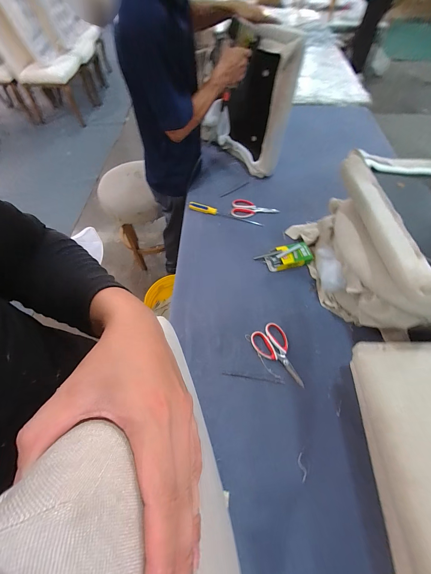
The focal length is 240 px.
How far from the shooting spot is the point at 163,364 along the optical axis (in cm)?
20.1

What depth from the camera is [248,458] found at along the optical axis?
581 millimetres

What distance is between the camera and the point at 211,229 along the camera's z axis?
0.96 metres

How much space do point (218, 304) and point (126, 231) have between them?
958 millimetres

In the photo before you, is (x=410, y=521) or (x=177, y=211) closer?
(x=410, y=521)

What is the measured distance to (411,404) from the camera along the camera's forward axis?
45.5 centimetres

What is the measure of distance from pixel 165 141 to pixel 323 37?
1948 millimetres

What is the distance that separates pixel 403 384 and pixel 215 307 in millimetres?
504

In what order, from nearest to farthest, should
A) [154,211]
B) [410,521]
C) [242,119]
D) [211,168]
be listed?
[410,521] → [242,119] → [211,168] → [154,211]

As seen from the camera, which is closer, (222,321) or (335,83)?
(222,321)

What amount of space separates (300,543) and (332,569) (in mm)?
68

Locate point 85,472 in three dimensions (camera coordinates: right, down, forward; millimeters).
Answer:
(-69, 99, 131)

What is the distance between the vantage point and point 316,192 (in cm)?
103.6

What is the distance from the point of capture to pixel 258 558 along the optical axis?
1.617ft

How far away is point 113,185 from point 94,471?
1.55m

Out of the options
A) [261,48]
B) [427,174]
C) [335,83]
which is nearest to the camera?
[427,174]

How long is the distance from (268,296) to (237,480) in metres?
0.49

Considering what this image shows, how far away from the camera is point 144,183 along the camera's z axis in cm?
133.1

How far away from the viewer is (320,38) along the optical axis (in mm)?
1863

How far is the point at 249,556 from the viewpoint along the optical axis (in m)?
0.49

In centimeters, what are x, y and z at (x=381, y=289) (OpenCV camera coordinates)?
(40.8, 0.7, 60.0)

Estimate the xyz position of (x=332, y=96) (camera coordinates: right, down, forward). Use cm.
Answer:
(73.7, -119.9, 153.3)

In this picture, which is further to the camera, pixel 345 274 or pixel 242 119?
pixel 242 119
